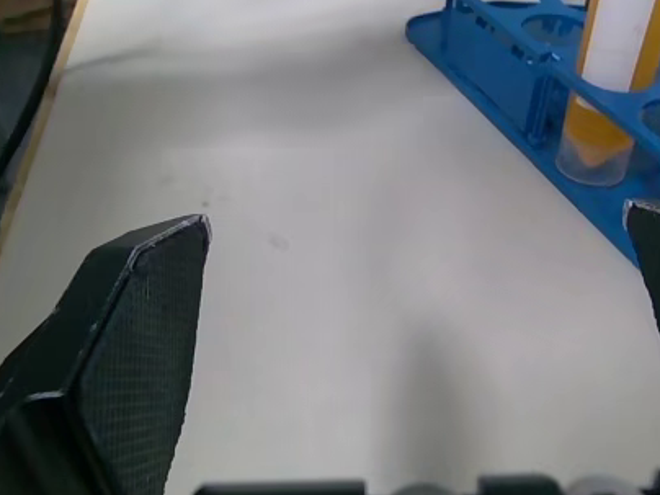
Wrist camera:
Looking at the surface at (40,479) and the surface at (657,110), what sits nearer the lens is the surface at (40,479).
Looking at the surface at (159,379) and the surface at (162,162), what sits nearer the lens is the surface at (159,379).
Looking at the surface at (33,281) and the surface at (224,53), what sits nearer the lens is the surface at (33,281).
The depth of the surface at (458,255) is 9 in.
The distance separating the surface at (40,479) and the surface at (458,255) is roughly 7 in.
